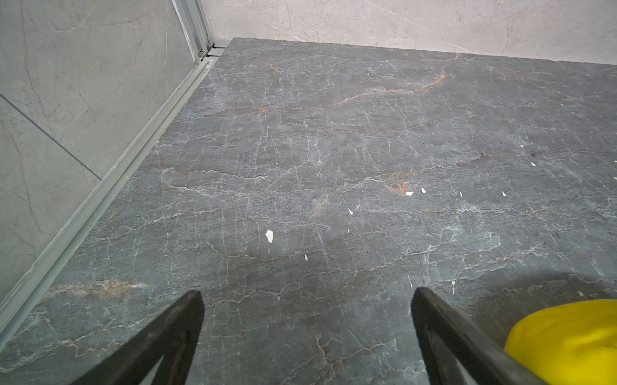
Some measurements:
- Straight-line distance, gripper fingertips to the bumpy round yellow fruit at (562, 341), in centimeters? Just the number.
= 12.4
